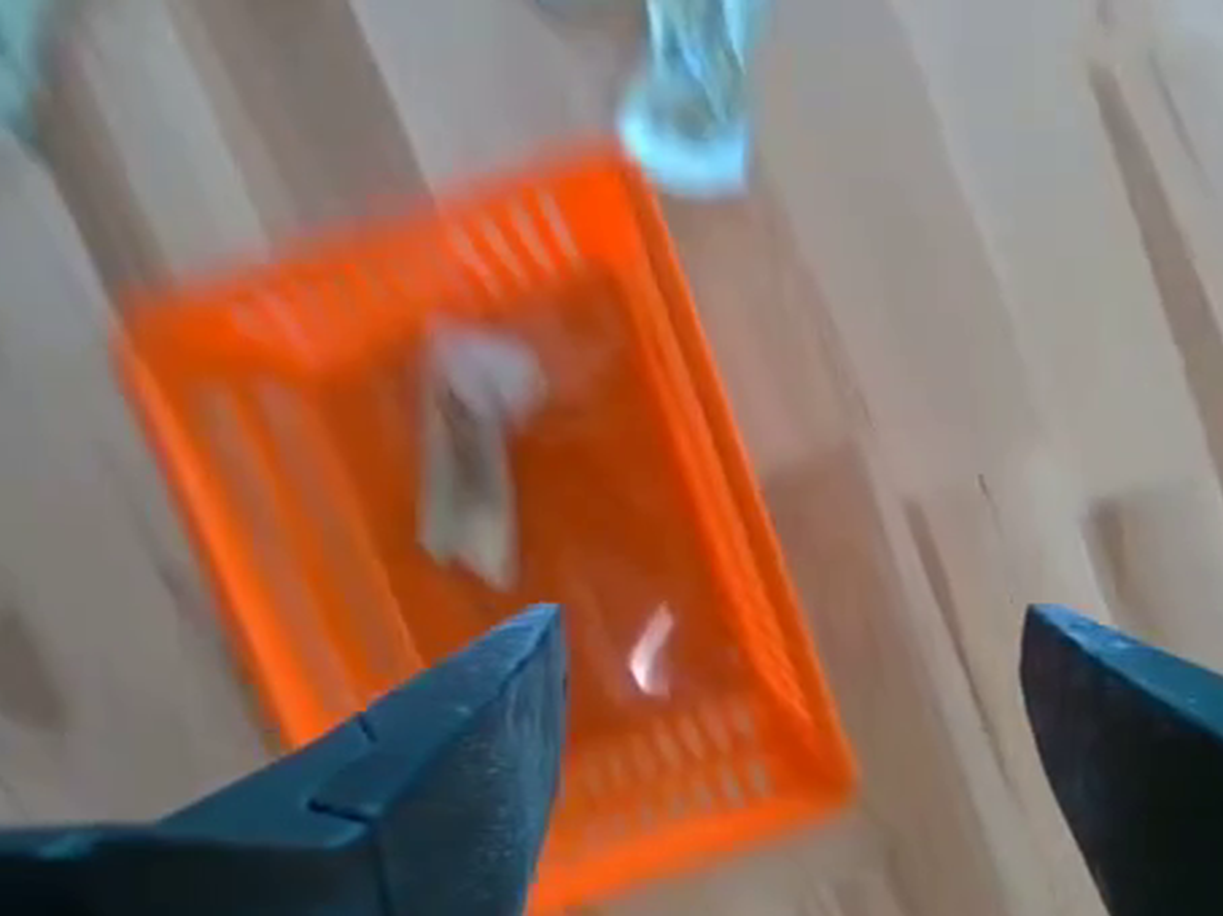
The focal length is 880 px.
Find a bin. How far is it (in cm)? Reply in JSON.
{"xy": [777, 715], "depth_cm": 22.8}
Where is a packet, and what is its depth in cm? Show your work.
Pixel: (470, 443)
Endpoints: (459, 565), (489, 327)
Size in pixels = sqrt((489 - 459)^2 + (565 - 327)^2) = 240 px
True size ≈ 6.3 cm
Distance from the camera = focal length * true size / size in pixels = 880 * 6.3 / 240 = 23.1 cm
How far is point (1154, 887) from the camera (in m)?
0.080
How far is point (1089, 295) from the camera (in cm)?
24.7
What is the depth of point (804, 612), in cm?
24.9
